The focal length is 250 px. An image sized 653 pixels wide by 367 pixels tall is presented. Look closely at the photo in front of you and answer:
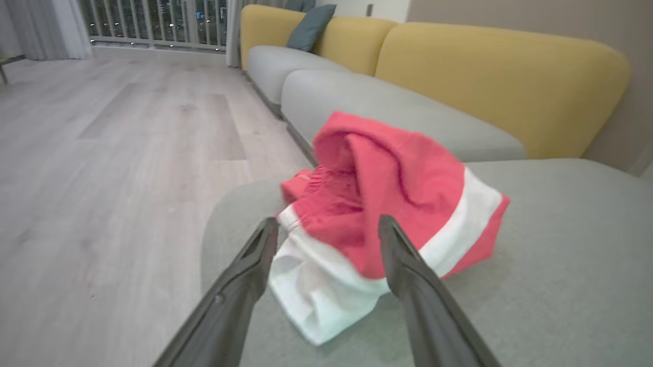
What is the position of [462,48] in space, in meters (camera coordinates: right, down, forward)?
(0.613, -0.611, 1.124)

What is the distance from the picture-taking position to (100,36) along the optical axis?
2.99 meters

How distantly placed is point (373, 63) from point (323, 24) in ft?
3.04

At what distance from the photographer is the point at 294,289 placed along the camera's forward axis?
0.715 feet

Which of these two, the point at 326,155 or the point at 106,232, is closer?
the point at 326,155

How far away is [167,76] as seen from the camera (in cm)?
254.2

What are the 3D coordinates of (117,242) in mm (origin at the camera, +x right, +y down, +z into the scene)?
(-585, 164, 704)

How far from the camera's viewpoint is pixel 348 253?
0.627 ft

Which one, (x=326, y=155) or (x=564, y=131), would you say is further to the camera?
(x=564, y=131)

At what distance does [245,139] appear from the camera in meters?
1.42

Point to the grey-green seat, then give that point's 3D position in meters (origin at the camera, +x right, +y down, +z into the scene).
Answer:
(536, 244), at (0.247, 0.071, 0.294)

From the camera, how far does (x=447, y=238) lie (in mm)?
201

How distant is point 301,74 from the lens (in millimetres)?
1394

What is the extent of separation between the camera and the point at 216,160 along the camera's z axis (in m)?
1.17

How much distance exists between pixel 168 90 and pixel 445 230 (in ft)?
8.13

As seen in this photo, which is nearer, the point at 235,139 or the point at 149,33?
the point at 235,139

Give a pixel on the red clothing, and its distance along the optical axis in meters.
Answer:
(387,199), 0.196 meters

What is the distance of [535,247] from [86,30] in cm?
434.9

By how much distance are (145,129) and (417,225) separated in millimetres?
1618
